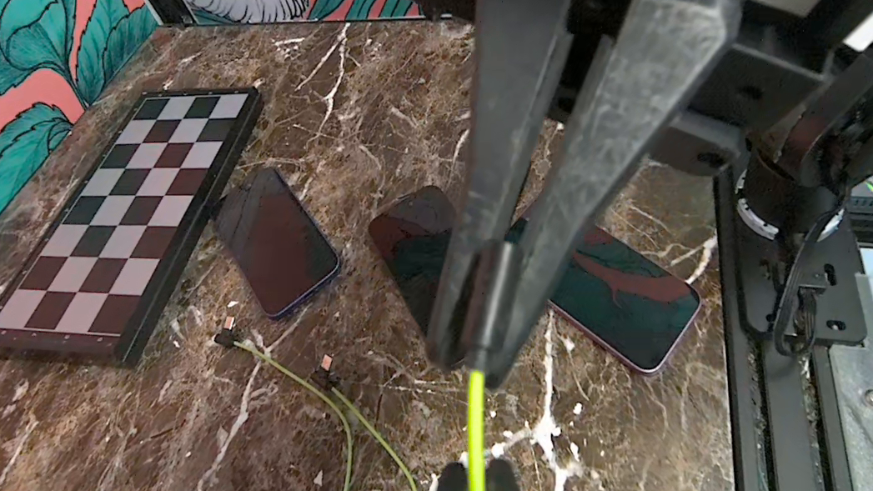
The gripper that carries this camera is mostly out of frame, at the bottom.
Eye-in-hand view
Find: distance between gripper tips and the dark phone near (x=288, y=262).
Approximately 41.5 centimeters
